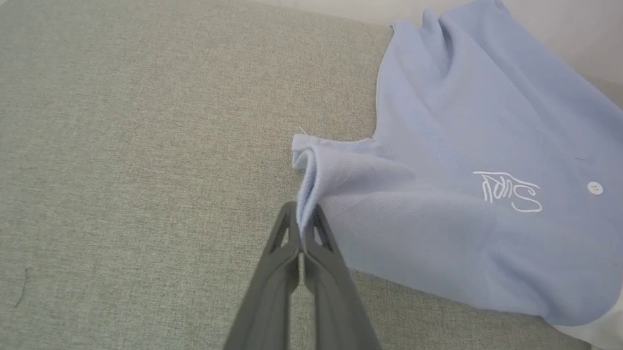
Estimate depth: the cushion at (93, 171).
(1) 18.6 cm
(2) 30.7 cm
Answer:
(1)
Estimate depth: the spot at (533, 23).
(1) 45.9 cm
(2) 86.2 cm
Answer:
(1)
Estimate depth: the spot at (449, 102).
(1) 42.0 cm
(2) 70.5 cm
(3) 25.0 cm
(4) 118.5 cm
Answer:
(3)
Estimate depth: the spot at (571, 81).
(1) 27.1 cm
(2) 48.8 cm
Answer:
(1)
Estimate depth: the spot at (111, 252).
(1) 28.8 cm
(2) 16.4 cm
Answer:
(2)
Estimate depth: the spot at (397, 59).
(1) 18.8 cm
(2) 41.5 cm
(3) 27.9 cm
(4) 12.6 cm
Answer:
(3)
